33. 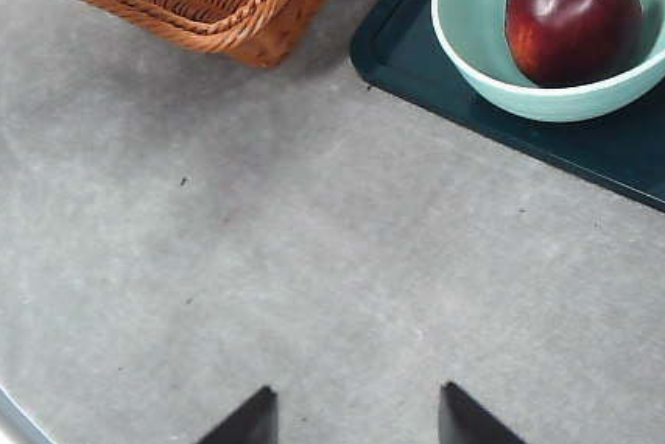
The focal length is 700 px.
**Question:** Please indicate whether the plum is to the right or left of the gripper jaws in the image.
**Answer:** right

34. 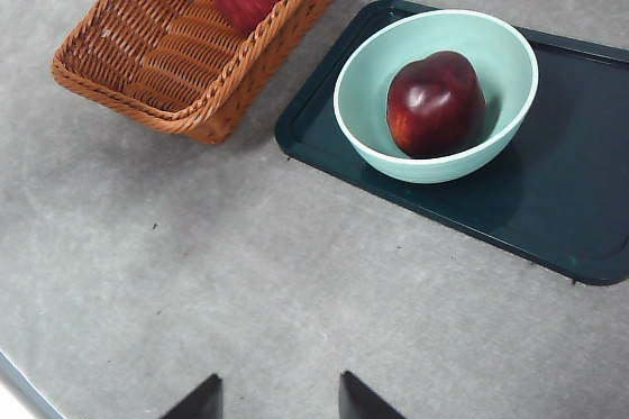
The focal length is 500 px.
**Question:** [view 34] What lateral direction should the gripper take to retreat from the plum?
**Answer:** left

